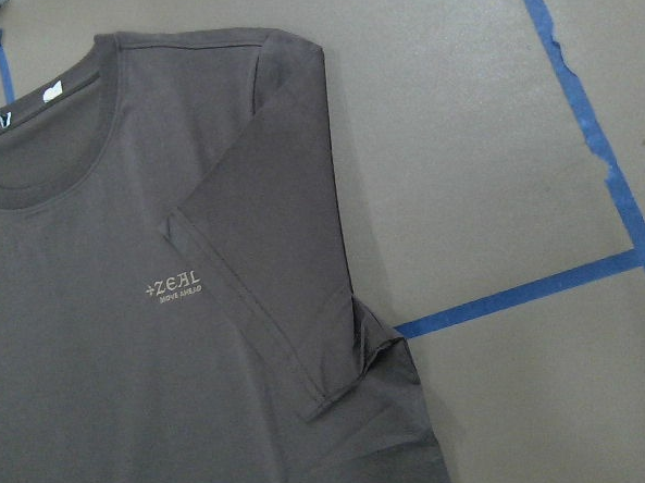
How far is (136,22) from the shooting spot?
0.40 metres

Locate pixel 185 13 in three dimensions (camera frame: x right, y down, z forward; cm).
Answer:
(-10.6, -17.6, 38.4)

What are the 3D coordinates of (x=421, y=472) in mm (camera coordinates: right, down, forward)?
(59, 137, 301)

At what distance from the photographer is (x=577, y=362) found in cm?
28.1

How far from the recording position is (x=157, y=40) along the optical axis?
15.31 inches

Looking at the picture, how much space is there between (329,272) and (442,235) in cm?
7.6

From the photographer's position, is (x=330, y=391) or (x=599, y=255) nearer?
(x=599, y=255)

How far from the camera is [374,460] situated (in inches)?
12.18

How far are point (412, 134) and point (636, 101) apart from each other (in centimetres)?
12.5

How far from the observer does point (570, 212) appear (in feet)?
0.94

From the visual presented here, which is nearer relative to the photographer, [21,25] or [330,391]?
[330,391]

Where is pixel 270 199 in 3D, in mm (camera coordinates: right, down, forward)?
(-36, -29, 346)

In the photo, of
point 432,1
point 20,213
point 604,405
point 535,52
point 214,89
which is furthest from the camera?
point 20,213

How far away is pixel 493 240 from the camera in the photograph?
30.0 cm

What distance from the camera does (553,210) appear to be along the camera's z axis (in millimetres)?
291

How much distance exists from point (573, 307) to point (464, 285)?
0.06 metres

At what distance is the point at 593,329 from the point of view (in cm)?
28.0

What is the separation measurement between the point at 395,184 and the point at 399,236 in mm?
34

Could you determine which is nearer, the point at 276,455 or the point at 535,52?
the point at 535,52

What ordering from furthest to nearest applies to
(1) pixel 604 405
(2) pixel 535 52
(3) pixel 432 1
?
1. (3) pixel 432 1
2. (2) pixel 535 52
3. (1) pixel 604 405

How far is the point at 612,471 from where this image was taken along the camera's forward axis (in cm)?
27.2

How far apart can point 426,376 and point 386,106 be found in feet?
0.57

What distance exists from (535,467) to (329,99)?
0.26m
